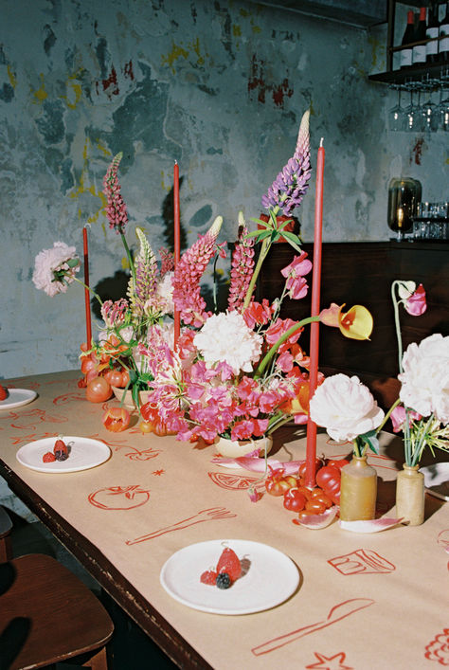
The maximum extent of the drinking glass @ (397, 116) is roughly 0.2 m.
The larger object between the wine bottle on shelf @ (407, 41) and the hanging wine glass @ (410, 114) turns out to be the wine bottle on shelf.
